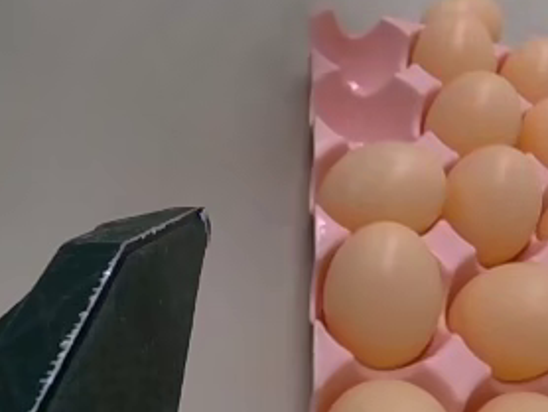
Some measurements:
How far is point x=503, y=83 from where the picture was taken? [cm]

32.4 cm

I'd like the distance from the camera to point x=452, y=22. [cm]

35.8 cm

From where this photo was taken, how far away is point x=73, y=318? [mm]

69 mm

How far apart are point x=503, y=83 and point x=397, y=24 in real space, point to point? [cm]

6.2 cm

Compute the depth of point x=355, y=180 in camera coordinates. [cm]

27.5 cm

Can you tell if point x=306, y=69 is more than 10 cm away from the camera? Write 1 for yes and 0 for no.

1

